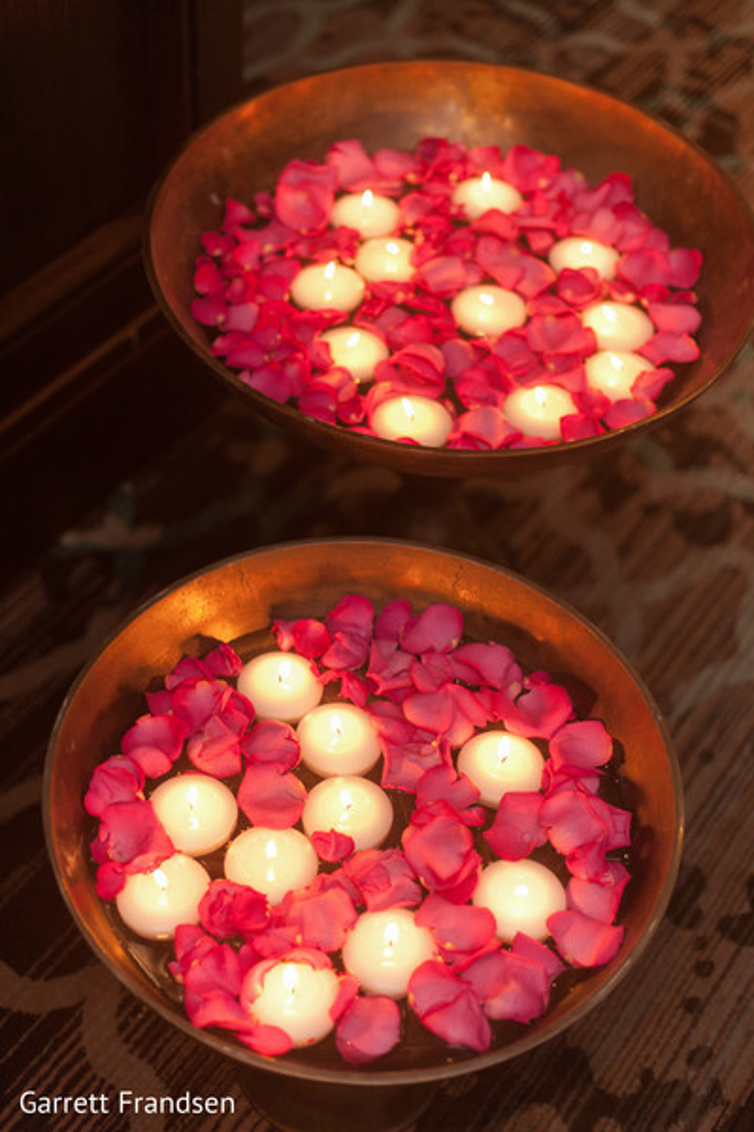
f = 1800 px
Say whether the white floating candle at [387, 951] sits closer to the lens than the surface at [274, 374] does.
1. Yes 2. No
=> 1
1000 mm — is the bowl rim at [376, 1074] closer than that to the camera?
1. Yes 2. No
=> 1
I need the depth offset of the surface at [65, 180] relative to the surface at [658, 765], please.
1. 450 mm 2. 295 mm
=> 2
Depth reading at the magenta flower petal at [447, 1006]?
1. 1677 mm 2. 850 mm
=> 2
What's the distance from my viewpoint to the round white candle at [163, 897]?
1. 6363 mm 2. 3295 mm 3. 884 mm 4. 1706 mm
=> 3
So how far away from us is the surface at [202, 585] in this picture?
1. 466 mm 2. 667 mm 3. 955 mm
=> 3
